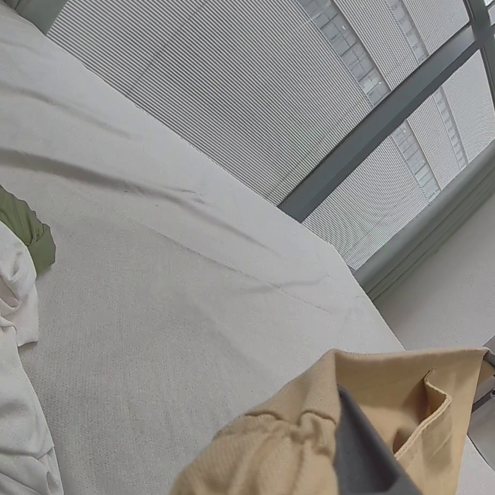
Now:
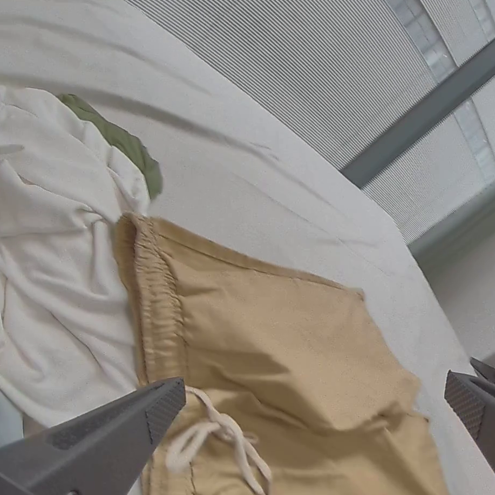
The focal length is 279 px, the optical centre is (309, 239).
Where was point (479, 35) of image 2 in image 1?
[410, 60]
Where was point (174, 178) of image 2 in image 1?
[73, 243]
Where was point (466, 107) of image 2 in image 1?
[402, 130]
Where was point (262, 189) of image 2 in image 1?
[181, 240]
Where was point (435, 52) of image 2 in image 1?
[371, 79]
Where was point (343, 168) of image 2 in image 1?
[281, 202]
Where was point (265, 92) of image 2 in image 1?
[197, 128]
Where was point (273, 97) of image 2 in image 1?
[205, 133]
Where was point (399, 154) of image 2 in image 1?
[337, 182]
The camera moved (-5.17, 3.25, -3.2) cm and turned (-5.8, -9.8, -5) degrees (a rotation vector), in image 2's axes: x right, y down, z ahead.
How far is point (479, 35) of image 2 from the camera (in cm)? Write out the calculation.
Match in image 1: (410, 60)
Lens distortion: too large to triangulate
Estimated depth ≈ 114.4 cm
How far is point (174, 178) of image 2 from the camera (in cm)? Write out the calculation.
Match in image 1: (73, 243)
Lens distortion: too large to triangulate
Estimated depth ≈ 34.9 cm
